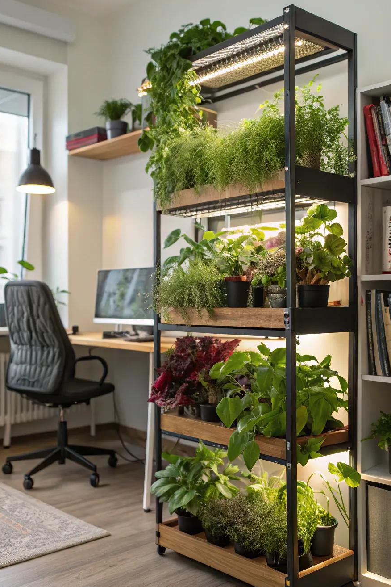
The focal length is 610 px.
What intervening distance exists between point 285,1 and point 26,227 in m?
2.41

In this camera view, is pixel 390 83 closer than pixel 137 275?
Yes

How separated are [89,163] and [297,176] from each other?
266 cm

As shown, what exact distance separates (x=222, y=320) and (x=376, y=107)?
0.93 metres

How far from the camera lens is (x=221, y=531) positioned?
2.22 m

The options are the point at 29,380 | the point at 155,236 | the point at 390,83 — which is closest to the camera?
the point at 390,83

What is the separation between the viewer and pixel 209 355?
2.38 metres

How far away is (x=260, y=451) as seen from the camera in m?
2.08

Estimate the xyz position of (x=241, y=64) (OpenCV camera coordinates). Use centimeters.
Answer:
(19, -94, 251)

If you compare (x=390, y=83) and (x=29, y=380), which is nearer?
(x=390, y=83)

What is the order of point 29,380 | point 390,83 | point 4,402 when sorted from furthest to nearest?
point 4,402 → point 29,380 → point 390,83

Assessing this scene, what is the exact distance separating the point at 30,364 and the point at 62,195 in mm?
1403

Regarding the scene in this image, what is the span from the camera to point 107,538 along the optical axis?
258cm

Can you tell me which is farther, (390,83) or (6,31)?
(6,31)

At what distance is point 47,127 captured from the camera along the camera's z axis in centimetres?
447

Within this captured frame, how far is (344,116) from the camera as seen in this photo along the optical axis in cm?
258

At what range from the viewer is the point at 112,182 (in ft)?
14.3

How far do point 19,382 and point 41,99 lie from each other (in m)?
2.16

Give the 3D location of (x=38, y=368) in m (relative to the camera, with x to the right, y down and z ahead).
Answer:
(-0.89, 0.42, 3.40)

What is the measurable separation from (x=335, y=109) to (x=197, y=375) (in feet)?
3.58

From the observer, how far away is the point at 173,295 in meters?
2.37

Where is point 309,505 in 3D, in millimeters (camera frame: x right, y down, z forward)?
(410, 758, 2165)

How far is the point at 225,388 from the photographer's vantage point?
2261 millimetres
